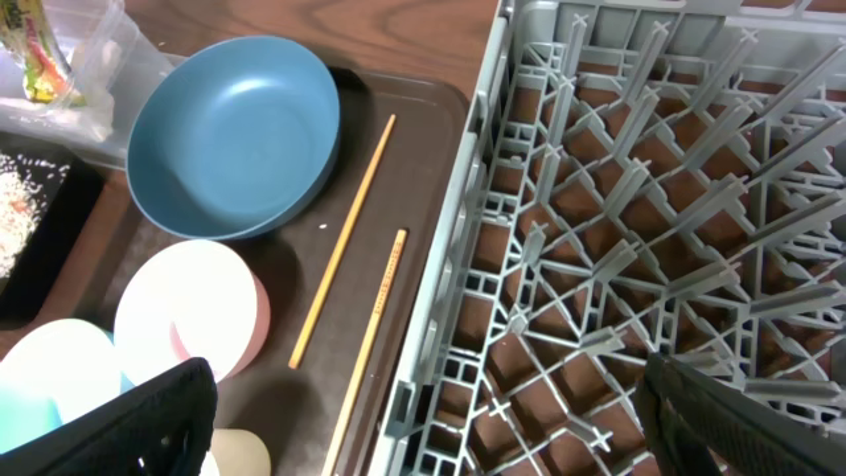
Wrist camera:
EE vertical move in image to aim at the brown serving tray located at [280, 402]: down
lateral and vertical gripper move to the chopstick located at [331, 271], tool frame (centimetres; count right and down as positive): -7.6, 10.7
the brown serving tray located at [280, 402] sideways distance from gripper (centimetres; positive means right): -11.1
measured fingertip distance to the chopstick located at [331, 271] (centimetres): 27.9
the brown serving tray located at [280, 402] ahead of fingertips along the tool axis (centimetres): 18.1
